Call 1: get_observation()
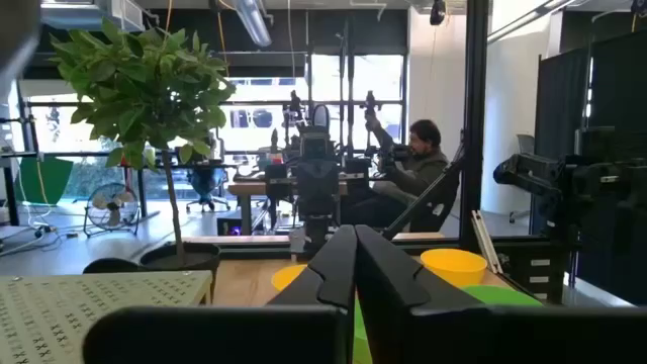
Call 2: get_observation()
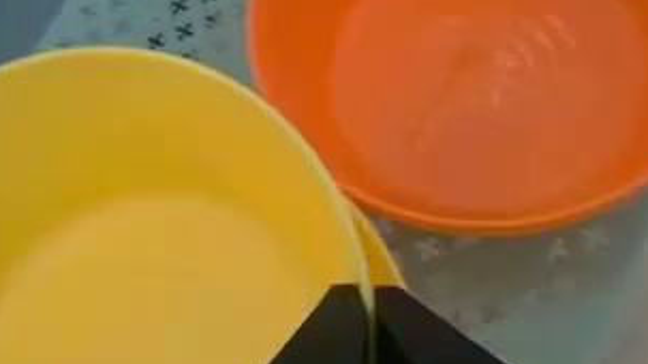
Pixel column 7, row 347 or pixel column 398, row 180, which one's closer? pixel column 7, row 347
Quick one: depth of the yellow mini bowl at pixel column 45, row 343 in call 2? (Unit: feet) 0.5
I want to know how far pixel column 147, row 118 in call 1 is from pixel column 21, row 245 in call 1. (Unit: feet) 14.4
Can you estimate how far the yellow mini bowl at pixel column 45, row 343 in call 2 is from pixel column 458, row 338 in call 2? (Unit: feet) 0.3
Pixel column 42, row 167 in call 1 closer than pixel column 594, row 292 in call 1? no
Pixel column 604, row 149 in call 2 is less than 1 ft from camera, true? yes
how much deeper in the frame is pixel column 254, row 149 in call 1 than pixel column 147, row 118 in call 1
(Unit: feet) 13.1
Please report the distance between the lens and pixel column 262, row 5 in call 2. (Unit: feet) 0.6
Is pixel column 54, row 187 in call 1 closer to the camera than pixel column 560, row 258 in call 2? no
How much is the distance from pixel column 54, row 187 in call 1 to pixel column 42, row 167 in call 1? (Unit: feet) 0.8
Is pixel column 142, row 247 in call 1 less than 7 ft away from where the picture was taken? no
